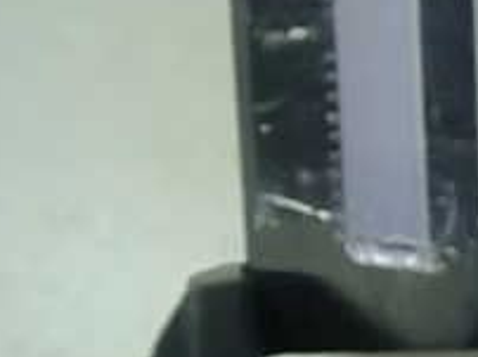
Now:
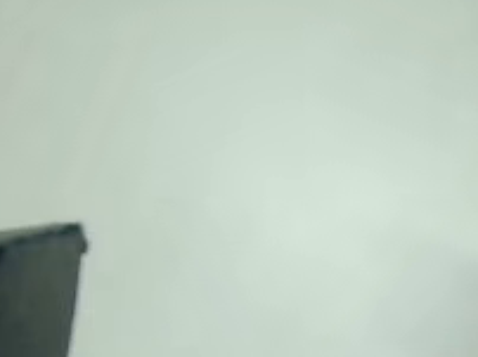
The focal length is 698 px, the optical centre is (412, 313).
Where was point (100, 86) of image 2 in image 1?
out of view
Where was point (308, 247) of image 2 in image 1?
out of view
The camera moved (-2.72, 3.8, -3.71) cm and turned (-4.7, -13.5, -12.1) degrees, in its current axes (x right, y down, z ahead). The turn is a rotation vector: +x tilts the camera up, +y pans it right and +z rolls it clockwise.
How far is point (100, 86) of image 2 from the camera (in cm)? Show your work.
Same point in image 1: out of view, so can't triangulate
Estimated depth ≈ 23.0 cm
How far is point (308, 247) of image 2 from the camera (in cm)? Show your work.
Same point in image 1: out of view, so can't triangulate
Estimated depth ≈ 19.5 cm
